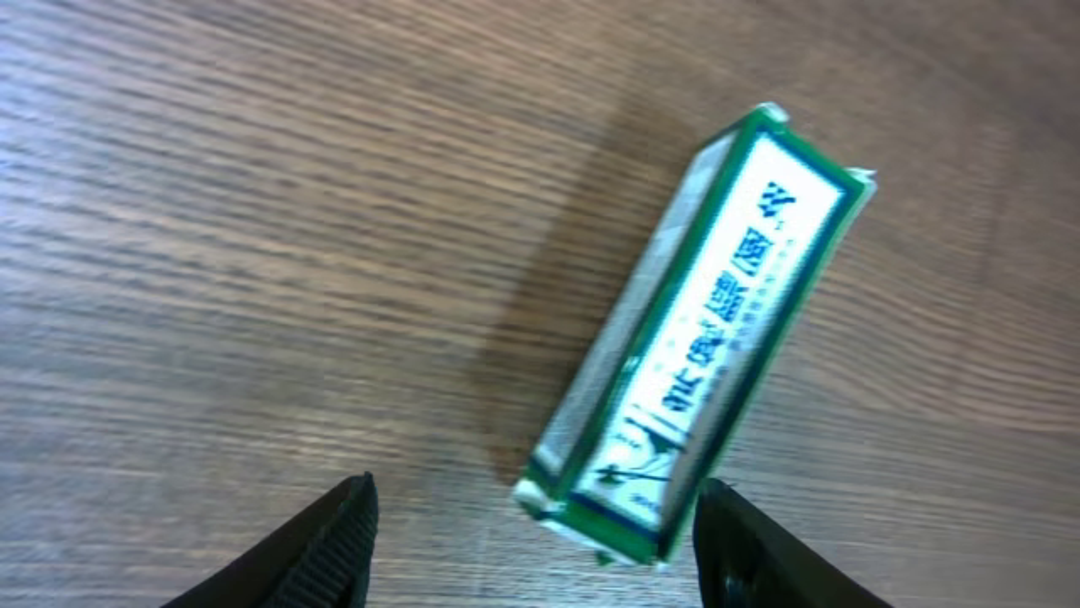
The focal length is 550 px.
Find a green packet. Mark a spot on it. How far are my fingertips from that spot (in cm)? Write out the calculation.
Where the fingertips would meet: pixel (533, 503), depth ~ 9.5 cm
Green packet: pixel (766, 203), depth ~ 11.7 cm
Ahead = object depth - fingertip depth = 11.7 - 9.5 = 2.2 cm
Right of the fingertips ~ 5.0 cm
Down from the fingertips ~ -5.6 cm
Distance = sqrt(ahead**2 + right**2 + down**2) = sqrt(2.2**2 + 5.0**2 + (-5.6)**2) = 7.8 cm
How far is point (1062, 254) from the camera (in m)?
0.200
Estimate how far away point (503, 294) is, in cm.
12.6
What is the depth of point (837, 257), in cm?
16.1
